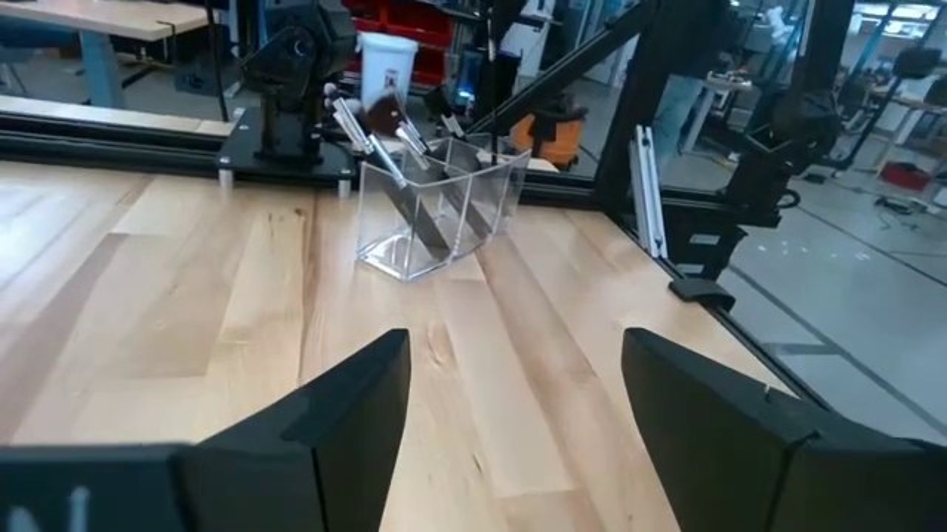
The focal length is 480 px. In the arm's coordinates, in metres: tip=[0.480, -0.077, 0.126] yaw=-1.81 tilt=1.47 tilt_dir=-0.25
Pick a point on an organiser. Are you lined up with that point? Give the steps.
Organiser: at (437, 210)
Going straight down, the gripper lands: below the picture
Gap right in the picture ≈ -0.032 m
Gap up in the picture ≈ 0.252 m
Picture right, in the arm's axes = (cos(yaw), sin(yaw)) = (cos(-1.81), sin(-1.81)) = (-0.237, -0.972)
Picture up, in the arm's axes = (-sin(yaw), cos(yaw)) = (0.972, -0.237)
Move = gap right × picture right + gap up × picture up = -0.032 × (-0.237, -0.972) + 0.252 × (0.972, -0.237) = (0.253, -0.029) m
Goal = tip + move = (0.480, -0.077) + (0.253, -0.029) = (0.733, -0.106) m
Distance to move = √(0.253² + (-0.029)²) = 0.255 m
Lined up (within 0.02 m)? 0.255 ≥ 0.02, so no
